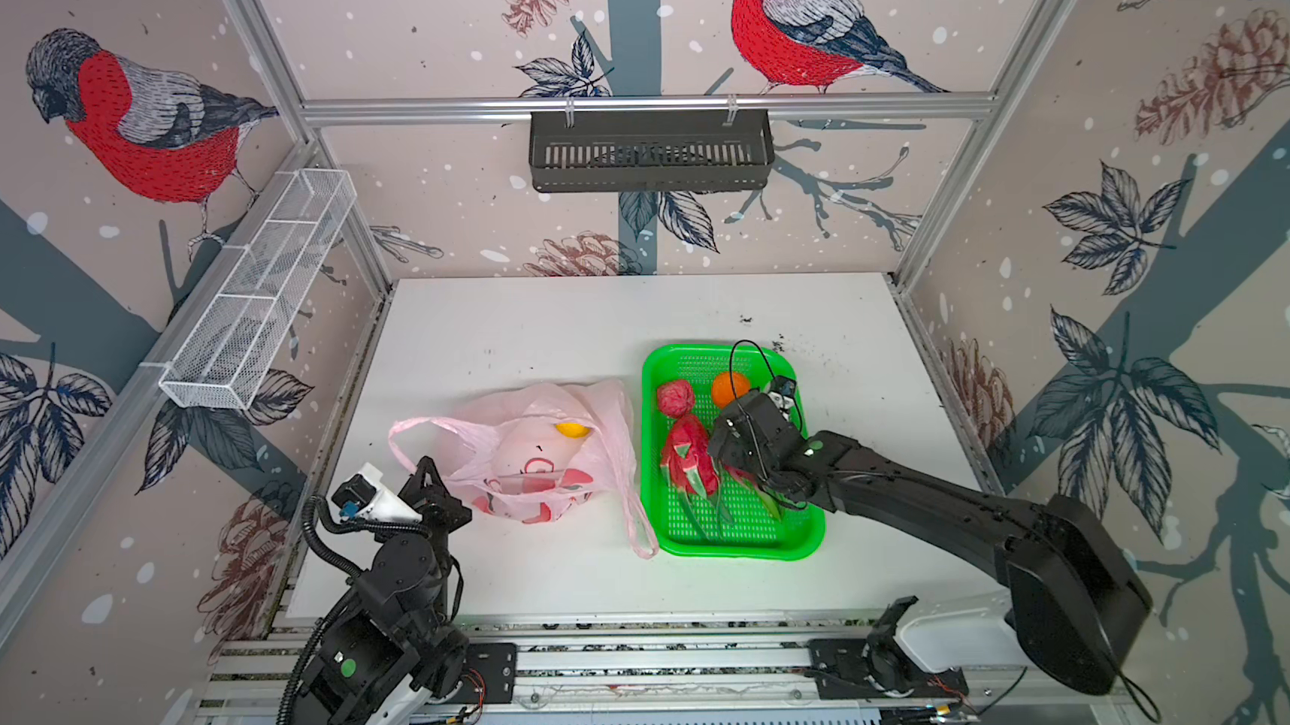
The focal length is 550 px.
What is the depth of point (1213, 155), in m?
0.607
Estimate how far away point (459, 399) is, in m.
1.070
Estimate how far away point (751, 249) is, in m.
1.245
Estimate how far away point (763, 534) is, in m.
0.868
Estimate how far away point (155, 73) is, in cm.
69.7
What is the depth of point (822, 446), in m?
0.629
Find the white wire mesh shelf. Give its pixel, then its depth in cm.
(252, 294), 79.5 cm
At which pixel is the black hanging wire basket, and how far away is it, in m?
(600, 151), 1.103 m
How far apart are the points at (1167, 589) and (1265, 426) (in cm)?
24.3
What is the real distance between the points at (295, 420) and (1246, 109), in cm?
134.9
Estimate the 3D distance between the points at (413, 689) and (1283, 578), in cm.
91.7
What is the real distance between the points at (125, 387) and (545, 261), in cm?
78.2
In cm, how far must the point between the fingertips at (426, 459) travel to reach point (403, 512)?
11.0
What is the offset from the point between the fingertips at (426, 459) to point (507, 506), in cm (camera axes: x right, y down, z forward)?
10.0, 7.4, 3.4
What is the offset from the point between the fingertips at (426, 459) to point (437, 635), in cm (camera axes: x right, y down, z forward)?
3.8, 19.5, -7.0
